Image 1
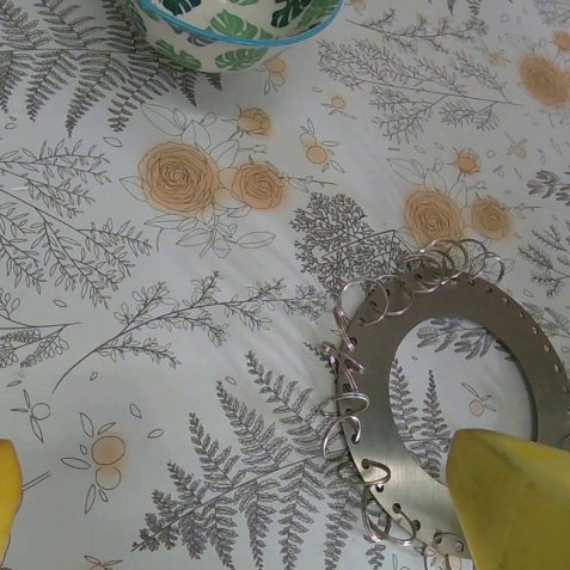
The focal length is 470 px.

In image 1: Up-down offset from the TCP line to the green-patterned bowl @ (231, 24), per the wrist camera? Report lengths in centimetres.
up 9.1
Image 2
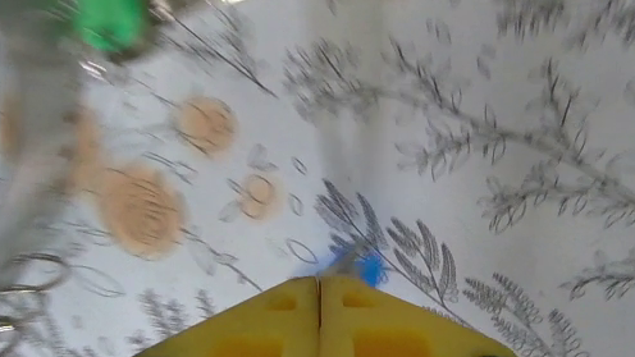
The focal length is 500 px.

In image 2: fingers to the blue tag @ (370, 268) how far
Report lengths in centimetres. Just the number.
5.7
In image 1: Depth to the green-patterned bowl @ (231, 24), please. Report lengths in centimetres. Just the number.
25.8
